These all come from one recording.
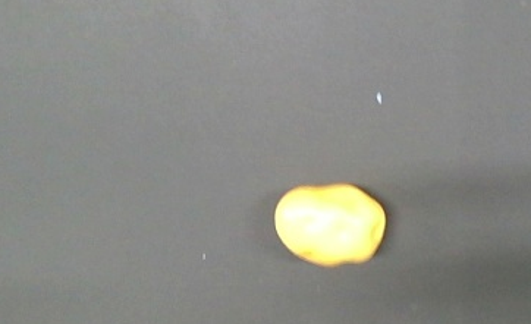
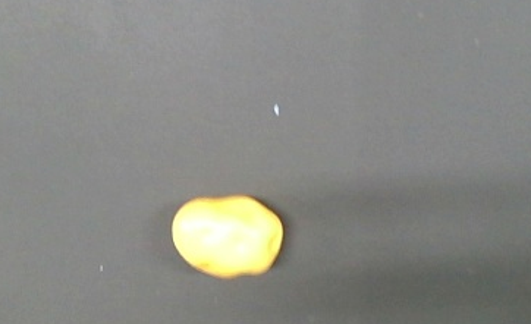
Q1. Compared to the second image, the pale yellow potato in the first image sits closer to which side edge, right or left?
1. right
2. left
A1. 1. right

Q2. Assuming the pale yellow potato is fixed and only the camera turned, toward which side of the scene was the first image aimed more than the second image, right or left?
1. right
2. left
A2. 2. left

